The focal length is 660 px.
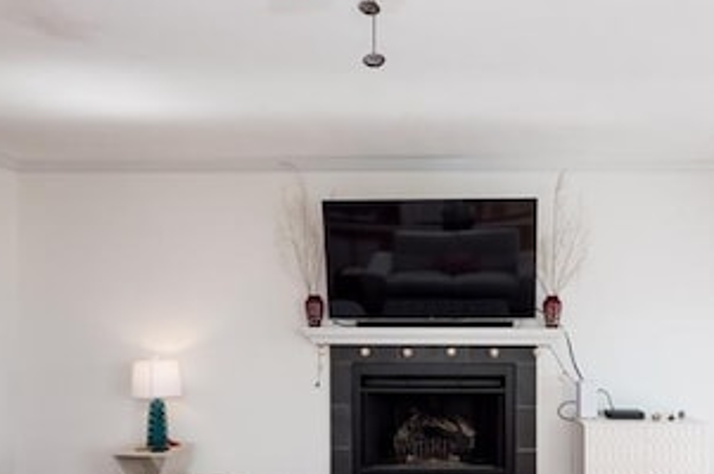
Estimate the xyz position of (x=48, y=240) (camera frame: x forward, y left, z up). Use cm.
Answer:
(468, 204, -6)

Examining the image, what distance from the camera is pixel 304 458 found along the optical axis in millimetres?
4251

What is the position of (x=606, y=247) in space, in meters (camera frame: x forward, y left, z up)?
(4.24, -1.66, -0.08)

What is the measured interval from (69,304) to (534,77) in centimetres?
339

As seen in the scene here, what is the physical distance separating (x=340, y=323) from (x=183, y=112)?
5.24 ft

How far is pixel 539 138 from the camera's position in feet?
12.5

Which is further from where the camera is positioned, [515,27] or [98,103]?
[98,103]

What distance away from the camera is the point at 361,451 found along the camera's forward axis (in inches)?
167

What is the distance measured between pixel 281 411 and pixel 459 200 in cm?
181

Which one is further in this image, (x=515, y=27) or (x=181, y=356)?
(x=181, y=356)

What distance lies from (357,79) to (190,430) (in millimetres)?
2641

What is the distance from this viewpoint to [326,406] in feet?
14.0

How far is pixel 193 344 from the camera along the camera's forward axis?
4.46m

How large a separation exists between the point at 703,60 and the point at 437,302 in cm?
209

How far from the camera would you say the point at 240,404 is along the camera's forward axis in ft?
14.3

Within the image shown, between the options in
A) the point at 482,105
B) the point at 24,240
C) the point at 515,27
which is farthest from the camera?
the point at 24,240

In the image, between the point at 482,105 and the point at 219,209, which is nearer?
the point at 482,105

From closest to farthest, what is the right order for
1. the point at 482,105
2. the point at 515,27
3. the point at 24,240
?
the point at 515,27
the point at 482,105
the point at 24,240

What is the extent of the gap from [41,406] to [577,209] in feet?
12.6

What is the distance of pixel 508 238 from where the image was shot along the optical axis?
4.05 m

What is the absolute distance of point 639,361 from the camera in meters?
4.11

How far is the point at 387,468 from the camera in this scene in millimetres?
4263

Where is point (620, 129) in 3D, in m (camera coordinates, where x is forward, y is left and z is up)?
(3.58, -1.45, 0.58)
